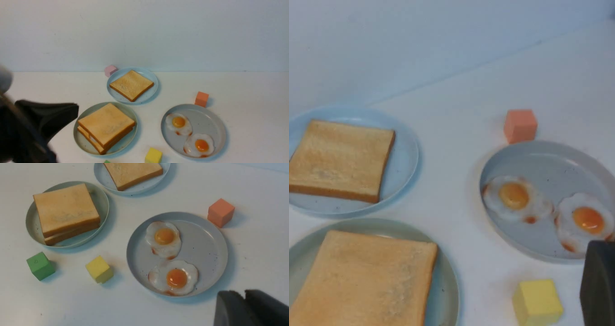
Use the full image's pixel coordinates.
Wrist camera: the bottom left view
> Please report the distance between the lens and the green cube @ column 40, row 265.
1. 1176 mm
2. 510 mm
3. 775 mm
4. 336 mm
2.
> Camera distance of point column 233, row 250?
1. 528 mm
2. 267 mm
1.
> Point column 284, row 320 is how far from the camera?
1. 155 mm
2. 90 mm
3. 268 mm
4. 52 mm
2.
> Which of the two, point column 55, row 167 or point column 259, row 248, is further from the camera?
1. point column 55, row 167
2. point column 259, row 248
1.
